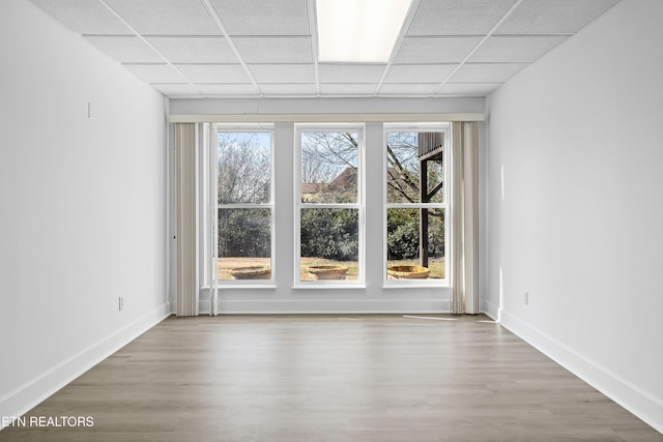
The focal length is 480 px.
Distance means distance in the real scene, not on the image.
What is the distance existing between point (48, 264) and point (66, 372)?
792 millimetres

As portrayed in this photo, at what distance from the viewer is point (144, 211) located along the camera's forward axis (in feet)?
15.7

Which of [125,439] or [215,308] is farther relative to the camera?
[215,308]

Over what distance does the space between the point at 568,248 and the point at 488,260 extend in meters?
1.83

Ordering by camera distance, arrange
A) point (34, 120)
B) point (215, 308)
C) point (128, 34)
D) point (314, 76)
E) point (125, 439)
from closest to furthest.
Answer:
point (125, 439) → point (34, 120) → point (128, 34) → point (314, 76) → point (215, 308)

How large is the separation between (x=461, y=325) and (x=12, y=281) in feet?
12.9

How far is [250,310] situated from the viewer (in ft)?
18.2

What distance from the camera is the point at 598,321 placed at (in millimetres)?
3275

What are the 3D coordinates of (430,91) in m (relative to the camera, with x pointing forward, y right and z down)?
(5.20, 1.08, -1.41)

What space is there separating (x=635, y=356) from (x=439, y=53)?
262 centimetres

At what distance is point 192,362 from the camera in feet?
12.3

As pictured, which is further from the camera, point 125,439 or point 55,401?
point 55,401

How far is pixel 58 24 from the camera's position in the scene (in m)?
3.25

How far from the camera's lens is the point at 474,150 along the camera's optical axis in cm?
545

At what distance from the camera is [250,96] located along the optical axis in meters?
5.41

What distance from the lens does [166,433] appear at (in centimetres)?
254

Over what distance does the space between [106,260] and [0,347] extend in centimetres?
134

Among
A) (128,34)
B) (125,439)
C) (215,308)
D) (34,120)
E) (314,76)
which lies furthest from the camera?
(215,308)

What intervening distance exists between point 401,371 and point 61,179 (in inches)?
108

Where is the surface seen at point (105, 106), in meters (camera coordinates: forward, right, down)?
(3.91, -1.85, -0.94)

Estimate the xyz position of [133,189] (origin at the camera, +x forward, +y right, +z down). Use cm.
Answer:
(448, -186, -29)

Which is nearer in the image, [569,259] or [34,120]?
[34,120]

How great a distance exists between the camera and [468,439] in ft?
8.08
